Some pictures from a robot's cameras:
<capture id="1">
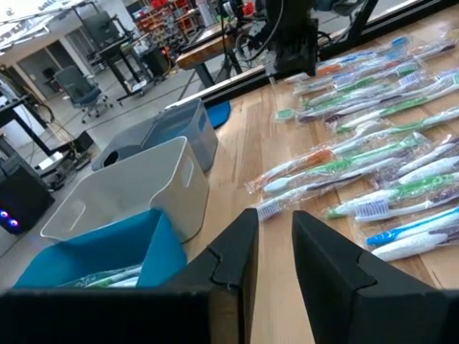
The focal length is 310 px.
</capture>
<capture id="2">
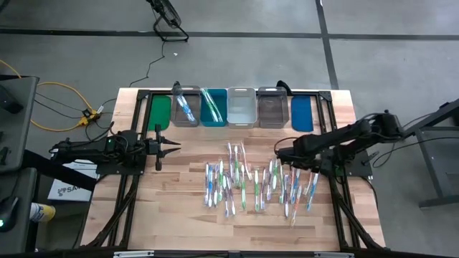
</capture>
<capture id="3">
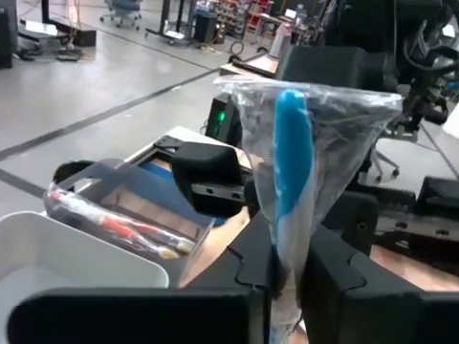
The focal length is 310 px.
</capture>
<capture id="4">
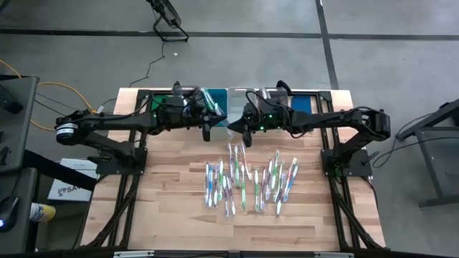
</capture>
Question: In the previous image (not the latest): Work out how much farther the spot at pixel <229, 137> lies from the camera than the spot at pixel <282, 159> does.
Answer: 189.0 centimetres

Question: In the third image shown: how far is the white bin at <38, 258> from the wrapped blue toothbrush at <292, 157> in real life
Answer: 42.0 centimetres

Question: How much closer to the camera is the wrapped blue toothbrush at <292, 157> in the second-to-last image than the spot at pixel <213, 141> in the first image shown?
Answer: 49.1 centimetres

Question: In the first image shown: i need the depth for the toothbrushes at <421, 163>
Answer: 30.1 centimetres

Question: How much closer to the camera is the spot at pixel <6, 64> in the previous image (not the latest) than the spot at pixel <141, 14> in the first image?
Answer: 179.8 centimetres

